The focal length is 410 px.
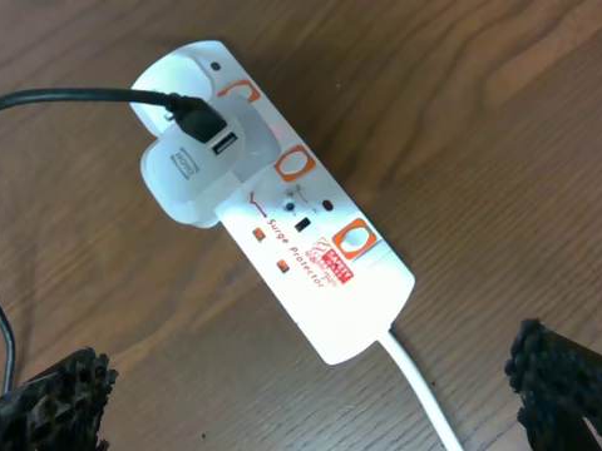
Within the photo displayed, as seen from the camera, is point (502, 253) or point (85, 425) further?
point (502, 253)

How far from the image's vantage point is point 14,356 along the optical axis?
0.258 meters

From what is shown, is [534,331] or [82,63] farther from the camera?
[82,63]

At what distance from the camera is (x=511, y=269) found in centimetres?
23.2

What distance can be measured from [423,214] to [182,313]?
158 millimetres

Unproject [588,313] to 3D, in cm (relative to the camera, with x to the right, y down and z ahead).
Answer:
(15.8, 4.8, 22.4)

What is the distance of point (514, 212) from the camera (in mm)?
236

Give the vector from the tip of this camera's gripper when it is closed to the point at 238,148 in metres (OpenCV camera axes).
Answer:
(-0.028, -0.072, 0.103)

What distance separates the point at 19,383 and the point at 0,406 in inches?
9.47

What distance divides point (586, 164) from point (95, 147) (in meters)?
0.307

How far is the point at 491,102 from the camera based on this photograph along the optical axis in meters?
0.247

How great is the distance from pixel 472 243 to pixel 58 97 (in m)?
0.216

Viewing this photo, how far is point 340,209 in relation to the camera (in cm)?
22.4

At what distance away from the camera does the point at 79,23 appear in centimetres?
28.9

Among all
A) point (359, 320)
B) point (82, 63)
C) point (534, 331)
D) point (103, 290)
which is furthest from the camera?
point (82, 63)

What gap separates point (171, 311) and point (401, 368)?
0.461 ft

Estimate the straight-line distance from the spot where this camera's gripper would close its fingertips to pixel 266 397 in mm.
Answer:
158

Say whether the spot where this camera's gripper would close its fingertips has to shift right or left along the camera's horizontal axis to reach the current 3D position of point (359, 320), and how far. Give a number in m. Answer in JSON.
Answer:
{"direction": "right", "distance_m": 0.032}

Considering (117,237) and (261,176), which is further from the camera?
(117,237)

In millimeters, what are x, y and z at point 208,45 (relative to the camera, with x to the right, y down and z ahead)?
(-57, -111, 247)

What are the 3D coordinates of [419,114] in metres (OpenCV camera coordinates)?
(0.073, -0.068, 0.251)

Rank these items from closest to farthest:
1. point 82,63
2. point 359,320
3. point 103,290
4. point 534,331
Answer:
point 534,331 < point 359,320 < point 103,290 < point 82,63

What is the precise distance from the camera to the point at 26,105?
28.5cm

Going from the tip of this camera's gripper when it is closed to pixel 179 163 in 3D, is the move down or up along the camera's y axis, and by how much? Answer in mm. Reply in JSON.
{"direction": "up", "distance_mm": 65}

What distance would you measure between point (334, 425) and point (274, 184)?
5.54 inches

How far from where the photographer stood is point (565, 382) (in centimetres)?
7.6

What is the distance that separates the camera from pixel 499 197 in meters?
0.238
